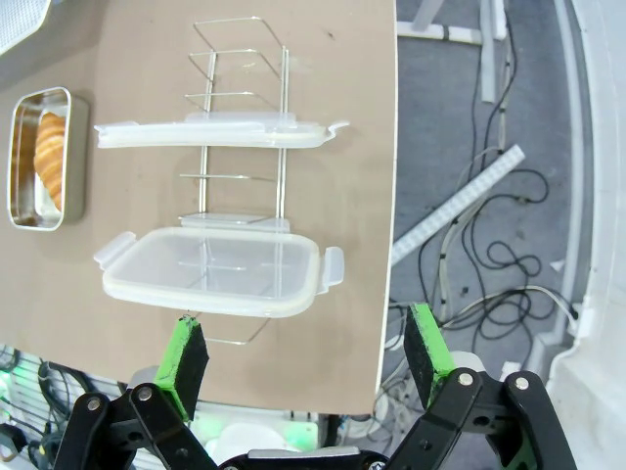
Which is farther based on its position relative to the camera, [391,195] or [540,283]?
[540,283]

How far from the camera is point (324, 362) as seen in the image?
41.3 cm

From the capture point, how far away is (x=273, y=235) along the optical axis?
38.0 cm

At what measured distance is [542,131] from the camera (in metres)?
1.154

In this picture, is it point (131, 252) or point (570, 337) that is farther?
point (570, 337)

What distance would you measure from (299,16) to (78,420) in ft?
1.380

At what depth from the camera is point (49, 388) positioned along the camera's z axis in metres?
0.632

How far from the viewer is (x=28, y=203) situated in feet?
1.330

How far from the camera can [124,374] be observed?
0.446m

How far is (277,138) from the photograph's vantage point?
0.763 feet

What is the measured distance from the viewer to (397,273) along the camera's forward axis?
1296 mm

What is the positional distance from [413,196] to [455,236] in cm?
21.7

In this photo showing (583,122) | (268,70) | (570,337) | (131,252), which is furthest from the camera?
(570,337)

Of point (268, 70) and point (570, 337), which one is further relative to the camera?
point (570, 337)

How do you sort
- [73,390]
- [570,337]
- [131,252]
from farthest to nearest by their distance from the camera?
[570,337] → [73,390] → [131,252]

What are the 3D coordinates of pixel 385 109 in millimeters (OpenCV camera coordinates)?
(79, -145, 363)

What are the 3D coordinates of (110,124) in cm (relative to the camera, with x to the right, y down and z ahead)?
(-26.2, -15.3, 39.3)

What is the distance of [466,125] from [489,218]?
356mm

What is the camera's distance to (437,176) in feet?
4.014

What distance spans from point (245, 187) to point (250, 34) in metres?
0.182

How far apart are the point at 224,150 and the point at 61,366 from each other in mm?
628

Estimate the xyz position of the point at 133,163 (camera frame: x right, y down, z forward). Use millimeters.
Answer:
(-222, -99, 397)

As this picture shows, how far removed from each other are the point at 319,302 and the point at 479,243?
1044 millimetres
